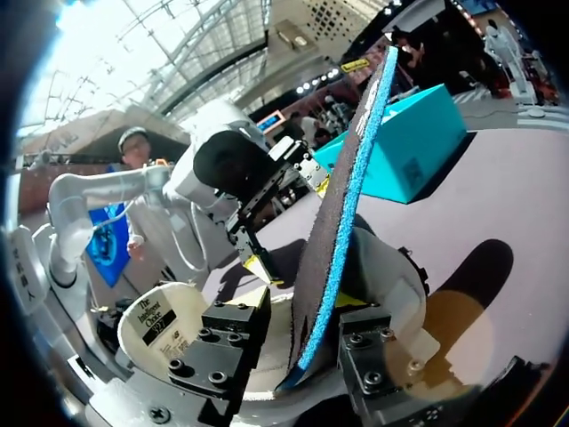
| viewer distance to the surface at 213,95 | 470 cm. |
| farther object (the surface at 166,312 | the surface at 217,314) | The surface at 166,312. |
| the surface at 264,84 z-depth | 510 cm. |
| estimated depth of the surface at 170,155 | 500 cm. |
